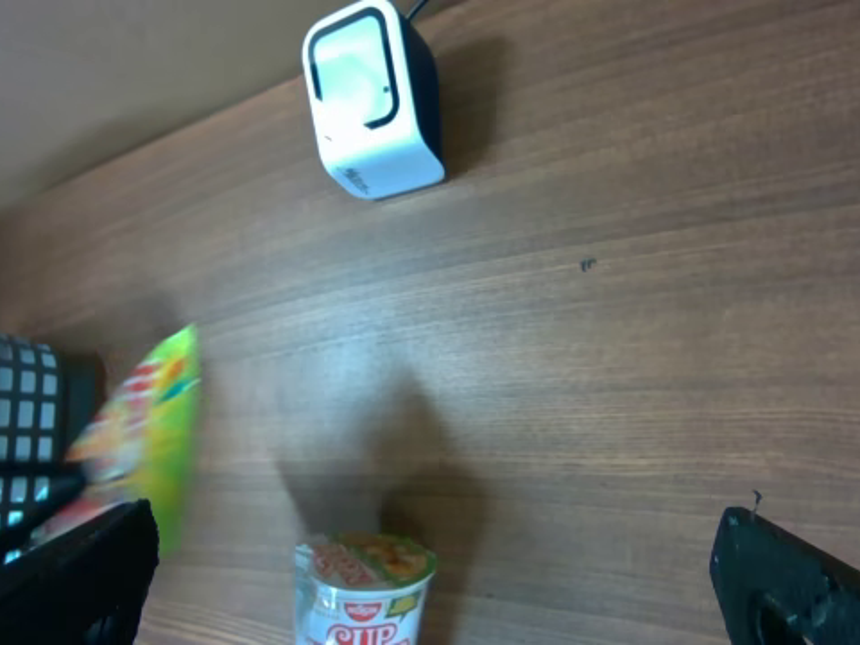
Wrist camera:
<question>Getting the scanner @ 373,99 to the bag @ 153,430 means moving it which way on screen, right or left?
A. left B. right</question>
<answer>A.</answer>
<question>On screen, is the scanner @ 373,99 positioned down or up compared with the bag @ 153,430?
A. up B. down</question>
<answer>A.</answer>
